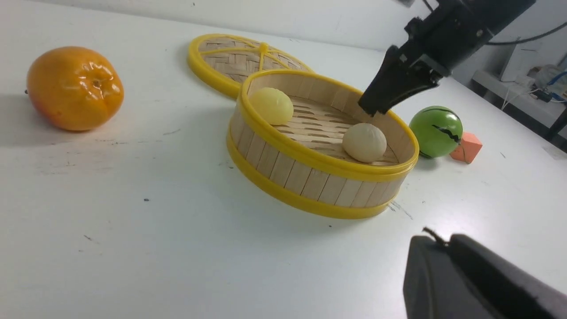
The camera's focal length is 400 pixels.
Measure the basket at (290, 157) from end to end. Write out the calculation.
Actual span: about 19.7 cm
Endpoints: (234, 111), (403, 179)
Span in the image = sqrt((403 - 234)^2 + (179 - 111)^2) = 182 px
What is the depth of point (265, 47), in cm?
65.6
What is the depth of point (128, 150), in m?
0.404
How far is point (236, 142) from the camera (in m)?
0.444
